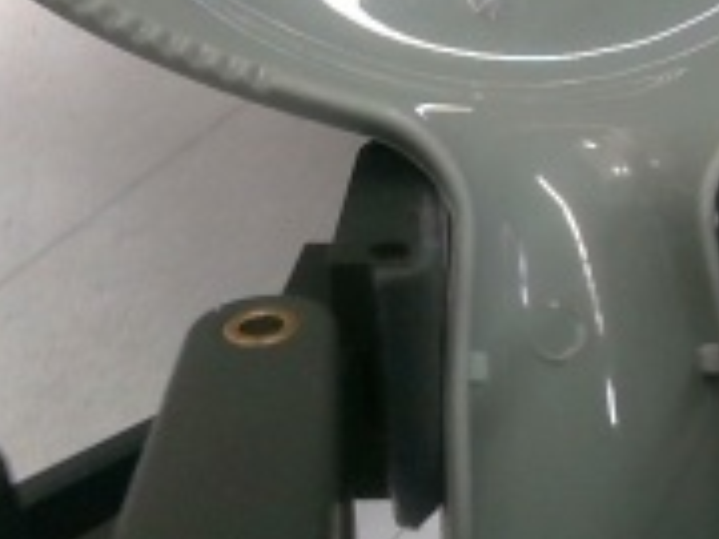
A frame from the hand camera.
Checking: how far is the spot at (649, 153) from the dustpan seen at (609, 461)? 3.8 centimetres
What is the distance between the camera and the dustpan seen at (609, 461)? 8.9 centimetres
In three-dimensional space, how far apart are the spot at (421, 413) and the spot at (625, 257)? 3.1 centimetres
Which object has the greater depth, the spot at (333, 173) or the spot at (421, 413)? The spot at (333, 173)
